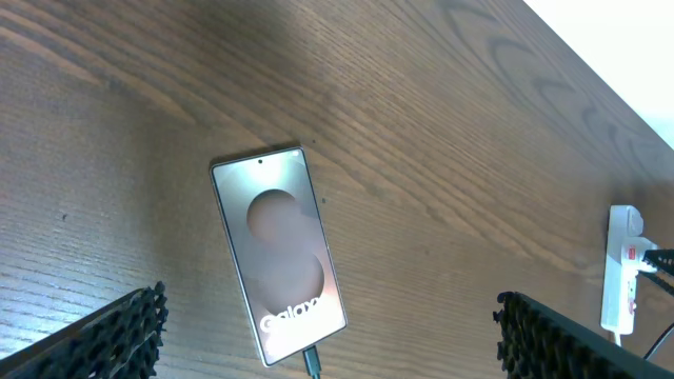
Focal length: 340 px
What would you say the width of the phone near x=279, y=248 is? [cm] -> I'd say 7.6 centimeters.
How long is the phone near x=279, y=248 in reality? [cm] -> close to 15.9 centimeters
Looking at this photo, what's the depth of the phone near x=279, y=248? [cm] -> Depth: 27.3 centimeters.
